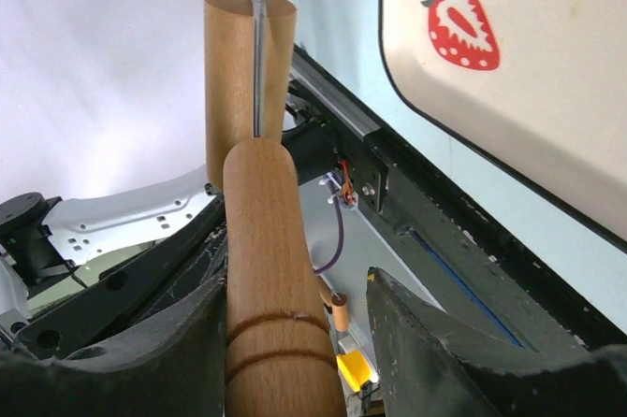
the tan wooden roller at x=284, y=396 distance to camera - 4 in
